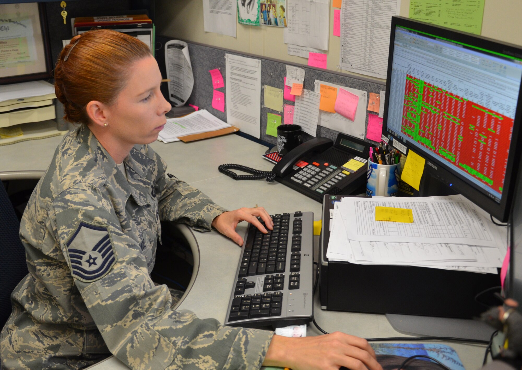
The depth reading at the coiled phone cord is one hundred ninety-eight centimetres.
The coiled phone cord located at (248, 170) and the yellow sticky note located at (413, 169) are fifty-one centimetres apart.
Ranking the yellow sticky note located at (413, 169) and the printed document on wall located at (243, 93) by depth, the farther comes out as the printed document on wall.
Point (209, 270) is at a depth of one hundred fifty-four centimetres.
